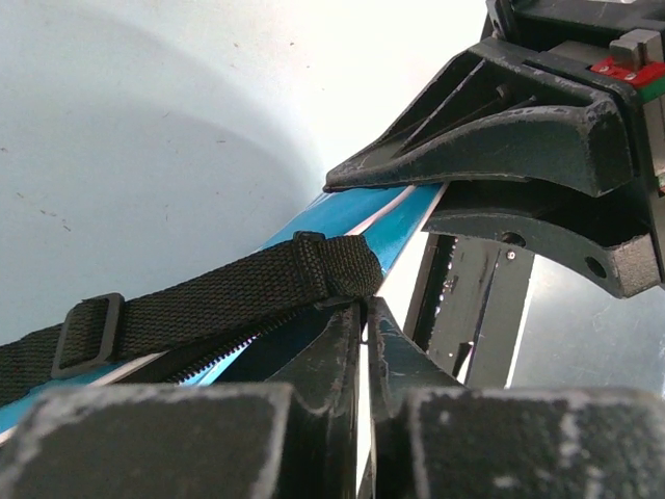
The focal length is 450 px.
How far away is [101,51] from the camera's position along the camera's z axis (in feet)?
1.027

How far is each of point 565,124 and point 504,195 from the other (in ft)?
0.166

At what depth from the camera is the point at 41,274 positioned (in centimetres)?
30.2

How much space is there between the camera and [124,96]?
0.319 meters

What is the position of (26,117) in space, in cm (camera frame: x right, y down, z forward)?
(-19.2, -8.3, 29.6)

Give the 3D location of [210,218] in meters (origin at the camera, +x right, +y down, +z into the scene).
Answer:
(-0.091, -0.023, 0.346)

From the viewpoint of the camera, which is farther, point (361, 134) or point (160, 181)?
point (361, 134)

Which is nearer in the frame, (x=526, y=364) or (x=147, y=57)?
(x=147, y=57)

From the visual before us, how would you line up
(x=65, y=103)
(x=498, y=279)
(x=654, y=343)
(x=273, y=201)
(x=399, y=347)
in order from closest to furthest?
(x=399, y=347)
(x=65, y=103)
(x=273, y=201)
(x=498, y=279)
(x=654, y=343)

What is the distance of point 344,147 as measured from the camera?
1.291 feet

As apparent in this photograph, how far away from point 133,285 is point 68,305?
40mm

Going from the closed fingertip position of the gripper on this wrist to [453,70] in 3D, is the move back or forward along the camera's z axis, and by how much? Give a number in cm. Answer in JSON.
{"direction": "forward", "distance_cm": 2.4}

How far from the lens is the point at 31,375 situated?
5.05 inches

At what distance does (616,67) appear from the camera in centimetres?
9.9

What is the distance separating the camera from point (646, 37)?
3.60 inches

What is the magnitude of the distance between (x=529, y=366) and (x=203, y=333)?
474 mm

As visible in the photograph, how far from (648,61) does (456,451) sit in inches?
4.08

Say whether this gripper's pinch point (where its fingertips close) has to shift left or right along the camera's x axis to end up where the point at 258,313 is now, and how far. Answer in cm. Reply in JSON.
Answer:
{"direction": "left", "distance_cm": 3.1}

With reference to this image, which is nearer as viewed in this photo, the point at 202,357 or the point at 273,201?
the point at 202,357

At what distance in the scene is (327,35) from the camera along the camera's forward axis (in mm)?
384

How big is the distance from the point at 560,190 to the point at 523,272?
38.5cm

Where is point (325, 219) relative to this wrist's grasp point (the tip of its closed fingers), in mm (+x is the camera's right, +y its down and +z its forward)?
(-13, -30, 21)

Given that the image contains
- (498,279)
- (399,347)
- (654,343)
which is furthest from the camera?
(654,343)

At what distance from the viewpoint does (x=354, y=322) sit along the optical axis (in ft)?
0.385

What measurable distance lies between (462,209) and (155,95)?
261 mm

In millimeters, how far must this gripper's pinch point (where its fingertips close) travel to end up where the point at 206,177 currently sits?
233

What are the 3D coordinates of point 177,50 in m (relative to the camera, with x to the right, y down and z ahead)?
(-0.112, -0.144, 0.333)
